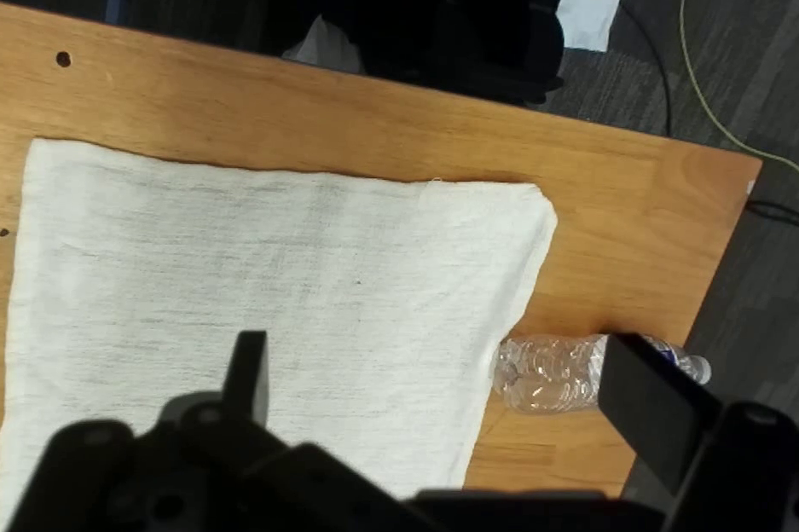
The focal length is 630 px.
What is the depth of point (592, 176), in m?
0.503
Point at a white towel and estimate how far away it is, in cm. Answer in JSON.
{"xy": [178, 253], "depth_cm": 44.7}
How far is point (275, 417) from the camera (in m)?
0.516
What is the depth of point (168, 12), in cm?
118.0
